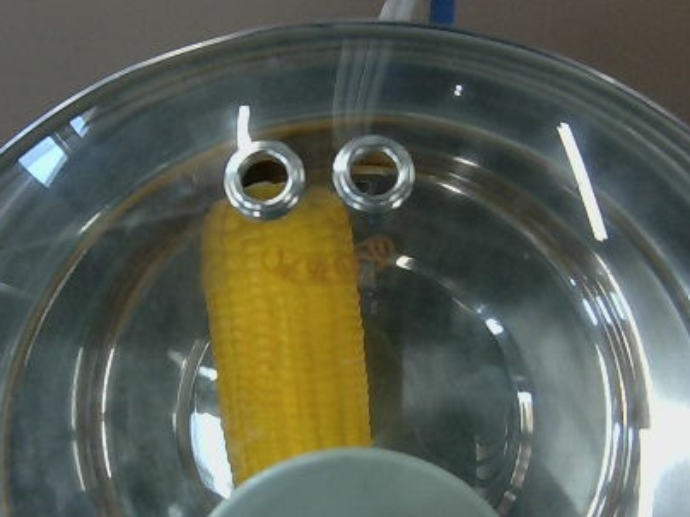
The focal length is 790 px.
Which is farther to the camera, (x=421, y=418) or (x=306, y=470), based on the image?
(x=421, y=418)

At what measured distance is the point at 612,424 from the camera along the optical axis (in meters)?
0.255

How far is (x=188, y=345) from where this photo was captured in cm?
27.6

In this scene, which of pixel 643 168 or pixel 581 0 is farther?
pixel 581 0

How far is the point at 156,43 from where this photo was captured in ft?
1.106

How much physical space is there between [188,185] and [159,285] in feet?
0.131

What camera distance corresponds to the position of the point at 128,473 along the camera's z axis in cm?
26.5

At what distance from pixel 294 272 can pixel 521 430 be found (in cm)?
10.3

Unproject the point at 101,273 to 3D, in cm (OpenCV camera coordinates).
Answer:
(-7.2, 0.4, 22.9)

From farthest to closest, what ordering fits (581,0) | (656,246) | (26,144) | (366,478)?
(581,0) > (656,246) > (26,144) > (366,478)

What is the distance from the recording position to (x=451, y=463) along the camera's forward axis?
0.936ft

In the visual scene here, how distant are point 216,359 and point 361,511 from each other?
11.0cm

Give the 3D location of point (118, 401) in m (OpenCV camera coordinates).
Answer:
(-0.076, 0.048, 0.260)

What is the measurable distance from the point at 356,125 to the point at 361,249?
0.195ft

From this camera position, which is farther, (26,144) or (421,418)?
(421,418)

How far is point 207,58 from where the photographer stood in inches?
7.83

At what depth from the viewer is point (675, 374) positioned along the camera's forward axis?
0.762 ft

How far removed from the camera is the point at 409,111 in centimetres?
22.2

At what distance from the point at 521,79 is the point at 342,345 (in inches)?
3.77

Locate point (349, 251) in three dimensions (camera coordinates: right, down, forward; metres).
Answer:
(0.001, -0.002, 0.251)

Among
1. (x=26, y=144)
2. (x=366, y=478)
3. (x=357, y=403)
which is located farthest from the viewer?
(x=357, y=403)

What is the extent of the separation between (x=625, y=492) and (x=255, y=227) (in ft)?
0.461

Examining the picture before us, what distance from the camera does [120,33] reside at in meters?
0.337
